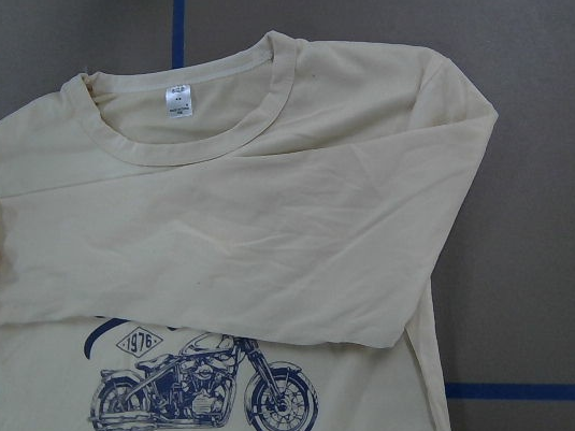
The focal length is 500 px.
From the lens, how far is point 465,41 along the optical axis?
352 mm

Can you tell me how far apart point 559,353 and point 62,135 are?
40.5cm

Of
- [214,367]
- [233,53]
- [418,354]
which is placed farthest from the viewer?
[233,53]

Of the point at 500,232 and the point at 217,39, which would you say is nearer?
the point at 500,232

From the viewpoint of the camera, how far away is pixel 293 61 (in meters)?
0.375

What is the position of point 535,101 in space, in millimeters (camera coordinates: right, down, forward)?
(170, -78, 336)

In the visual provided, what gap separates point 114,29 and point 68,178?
13.3 cm

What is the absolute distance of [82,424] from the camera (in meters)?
0.383

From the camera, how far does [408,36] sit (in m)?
0.363

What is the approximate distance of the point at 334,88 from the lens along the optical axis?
1.203ft

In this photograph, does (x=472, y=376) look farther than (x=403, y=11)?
No

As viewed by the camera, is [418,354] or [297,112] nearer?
[418,354]

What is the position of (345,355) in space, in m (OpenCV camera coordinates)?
(0.039, 0.095, 0.338)

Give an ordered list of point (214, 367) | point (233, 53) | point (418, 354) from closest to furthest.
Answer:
point (418, 354), point (214, 367), point (233, 53)

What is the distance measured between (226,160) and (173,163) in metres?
0.045

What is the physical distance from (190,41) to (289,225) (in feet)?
0.574

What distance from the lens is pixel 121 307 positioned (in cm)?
38.3

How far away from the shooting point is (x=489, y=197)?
33.6 centimetres

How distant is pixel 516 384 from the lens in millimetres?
318

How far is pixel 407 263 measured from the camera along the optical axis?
1.063 ft

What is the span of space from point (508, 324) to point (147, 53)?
34.4cm

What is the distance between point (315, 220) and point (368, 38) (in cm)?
14.4

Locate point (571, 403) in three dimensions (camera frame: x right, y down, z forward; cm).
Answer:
(17.7, 11.7, 30.9)
